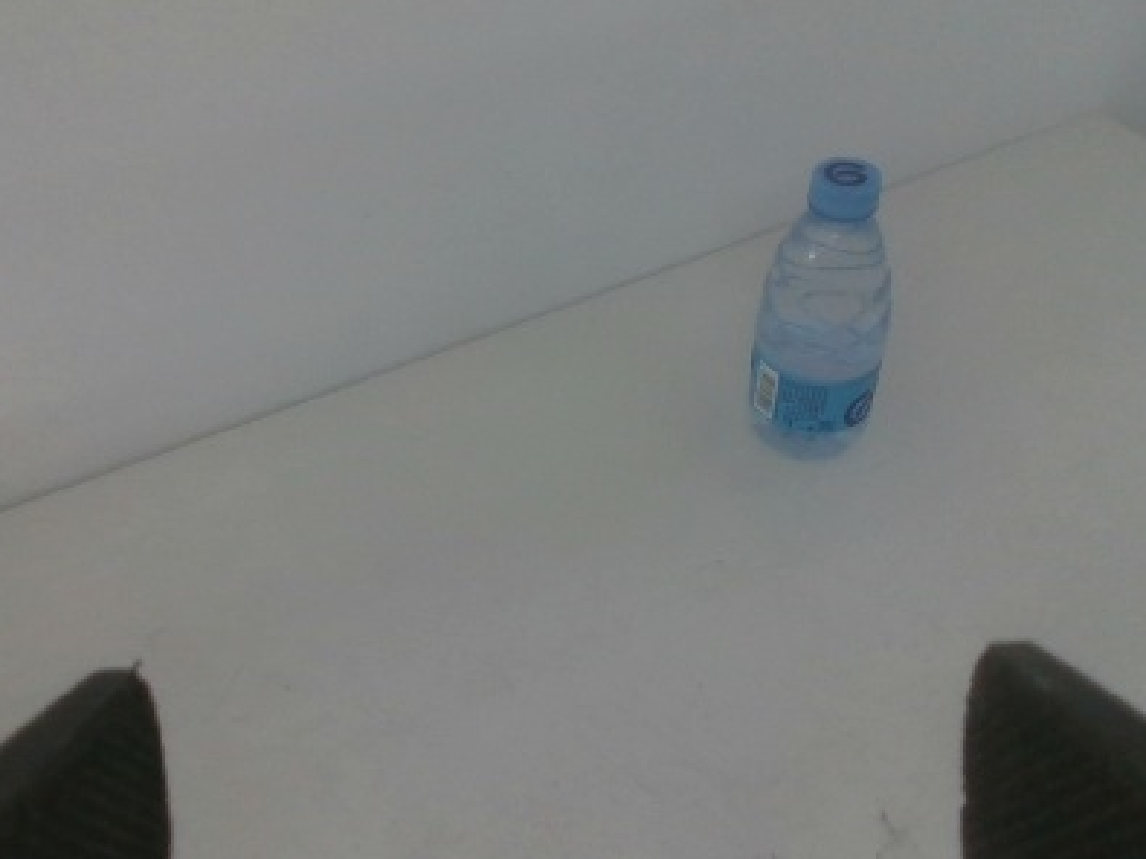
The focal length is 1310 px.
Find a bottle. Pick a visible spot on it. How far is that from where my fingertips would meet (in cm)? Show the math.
Where the fingertips would meet: at (566, 758), depth ≈ 11.9 cm
Bottle: at (822, 326), depth ≈ 63.4 cm
Forward = object depth - fingertip depth = 63.4 - 11.9 = 51.5 cm
Right of the fingertips ≈ 14.1 cm
Down from the fingertips ≈ -7.5 cm
Total distance = √(forward² + right² + down²) = √(51.5² + 14.1² + (-7.5)²) = 53.9 cm
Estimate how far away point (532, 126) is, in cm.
69.8
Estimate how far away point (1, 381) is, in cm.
64.5
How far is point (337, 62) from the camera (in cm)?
61.8
